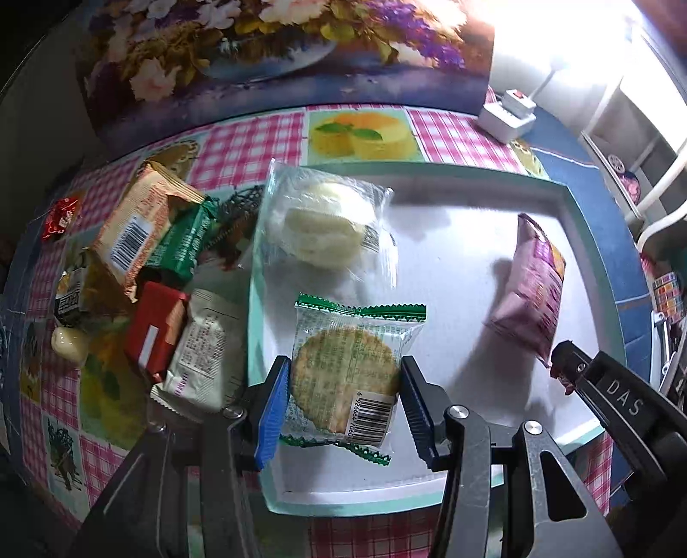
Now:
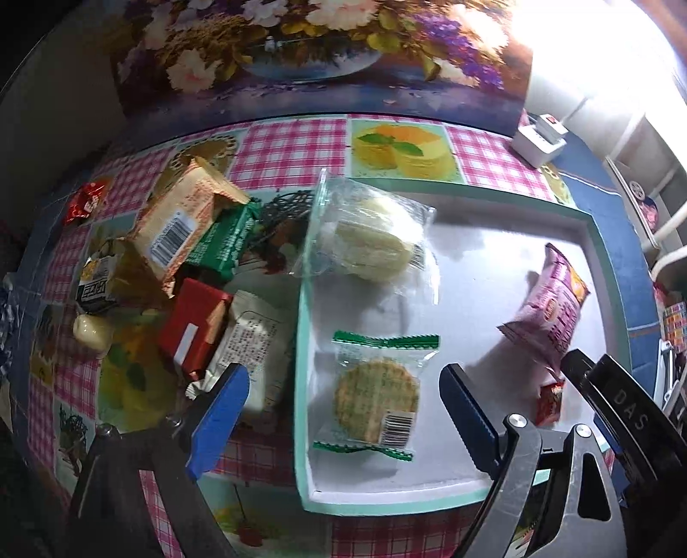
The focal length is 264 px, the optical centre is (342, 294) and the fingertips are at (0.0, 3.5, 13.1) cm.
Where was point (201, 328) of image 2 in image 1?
[161, 329]
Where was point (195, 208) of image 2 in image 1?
[149, 212]
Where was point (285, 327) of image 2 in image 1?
[241, 322]
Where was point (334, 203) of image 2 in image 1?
[283, 192]
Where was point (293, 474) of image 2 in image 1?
[256, 473]
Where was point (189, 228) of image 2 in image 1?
[146, 231]
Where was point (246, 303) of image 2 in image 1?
[203, 301]
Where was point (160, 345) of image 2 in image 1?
[126, 350]
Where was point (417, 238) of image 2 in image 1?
[368, 219]
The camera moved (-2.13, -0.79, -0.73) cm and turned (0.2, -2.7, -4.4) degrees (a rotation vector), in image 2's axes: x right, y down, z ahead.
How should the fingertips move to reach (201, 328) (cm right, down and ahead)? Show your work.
Same point in image 1: (161, 329)
Lens distortion: too large to triangulate
Depth by eye: about 16.1 cm
Right of the camera: about -9.6 cm
Down from the camera: about 2.3 cm
From the fingertips = (right, down, depth) - fingertips = (-9.6, 2.3, 16.1) - (0.0, 3.5, 13.1) = (-9.6, -1.2, 3.0) cm
Between the fingers? no
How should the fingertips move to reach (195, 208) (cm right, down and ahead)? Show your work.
Same point in image 1: (149, 212)
Lens distortion: too large to triangulate
Depth by eye: about 15.6 cm
Right of the camera: about -10.3 cm
Down from the camera: about -6.0 cm
From the fingertips = (right, down, depth) - fingertips = (-10.3, -6.0, 15.6) - (0.0, 3.5, 13.1) = (-10.3, -9.5, 2.5) cm
Between the fingers? no
